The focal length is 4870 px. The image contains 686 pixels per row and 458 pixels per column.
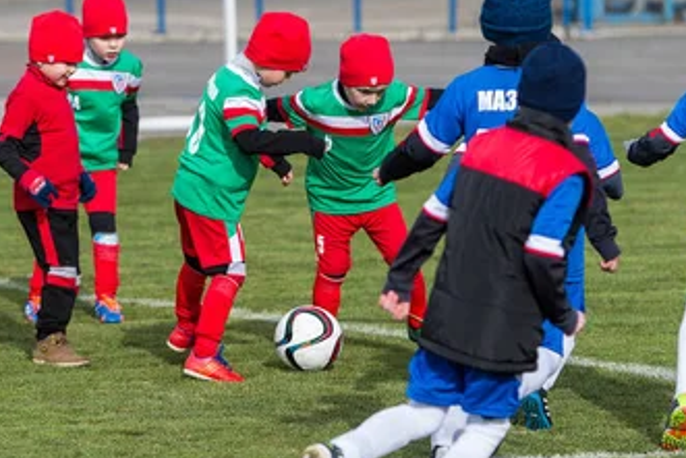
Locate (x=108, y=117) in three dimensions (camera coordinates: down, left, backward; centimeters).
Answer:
(-52, 108, -2250)

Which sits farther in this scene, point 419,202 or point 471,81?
point 419,202

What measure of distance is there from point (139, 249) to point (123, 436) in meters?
10.0

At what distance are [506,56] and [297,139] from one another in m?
2.21

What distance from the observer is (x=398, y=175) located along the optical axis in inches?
638

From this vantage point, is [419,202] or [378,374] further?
[419,202]

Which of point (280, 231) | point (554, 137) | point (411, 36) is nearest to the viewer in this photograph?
point (554, 137)

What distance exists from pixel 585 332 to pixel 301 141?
2966 mm

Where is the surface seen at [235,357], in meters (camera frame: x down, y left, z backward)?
(0.53, 0.44, -19.95)

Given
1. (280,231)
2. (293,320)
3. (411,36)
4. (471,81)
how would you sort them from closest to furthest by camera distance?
1. (471,81)
2. (293,320)
3. (280,231)
4. (411,36)

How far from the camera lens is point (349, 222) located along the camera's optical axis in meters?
19.5

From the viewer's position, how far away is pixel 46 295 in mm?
19575

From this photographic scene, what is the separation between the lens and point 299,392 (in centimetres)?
1820

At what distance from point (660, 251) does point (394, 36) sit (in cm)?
3285

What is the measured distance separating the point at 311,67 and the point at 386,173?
113 feet

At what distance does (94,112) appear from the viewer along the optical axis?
884 inches

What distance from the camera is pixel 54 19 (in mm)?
19485

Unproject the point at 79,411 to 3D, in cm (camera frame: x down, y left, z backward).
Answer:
(66, 95, -1753)

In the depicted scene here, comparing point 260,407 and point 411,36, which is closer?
point 260,407

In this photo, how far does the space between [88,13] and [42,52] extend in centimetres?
280

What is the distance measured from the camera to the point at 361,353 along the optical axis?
20.1 m

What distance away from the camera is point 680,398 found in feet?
52.7

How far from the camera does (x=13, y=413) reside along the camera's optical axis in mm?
17480
